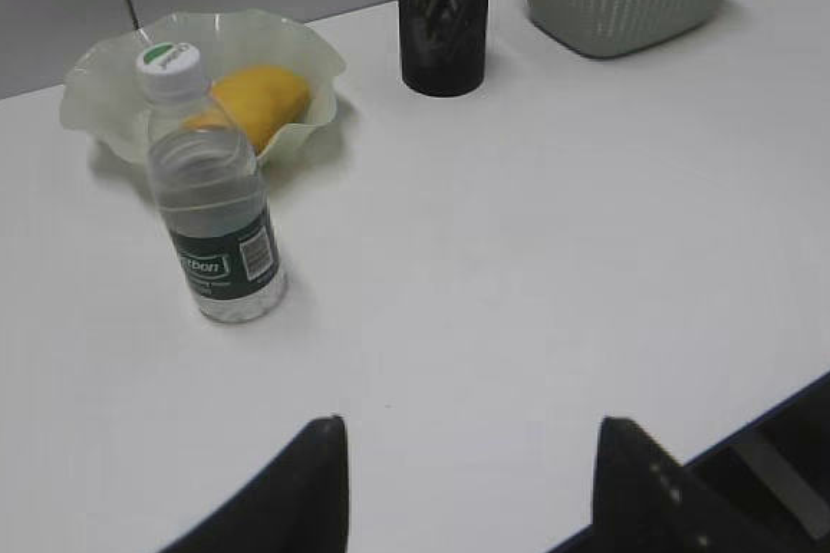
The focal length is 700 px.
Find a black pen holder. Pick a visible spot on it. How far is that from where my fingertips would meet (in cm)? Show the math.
Where the fingertips would meet: pixel (469, 489), depth ≈ 12.0 cm
Black pen holder: pixel (443, 30), depth ≈ 58.9 cm
Forward = object depth − fingertip depth = 58.9 − 12.0 = 46.9 cm
Right of the fingertips ≈ -1.1 cm
Down from the fingertips ≈ -24.3 cm
Distance = √(forward² + right² + down²) = √(46.9² + (-1.1)² + (-24.3)²) = 52.8 cm
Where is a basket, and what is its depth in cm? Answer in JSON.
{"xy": [626, 5], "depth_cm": 64.0}
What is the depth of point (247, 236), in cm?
40.0
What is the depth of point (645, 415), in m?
0.410
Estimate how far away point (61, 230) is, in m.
0.507
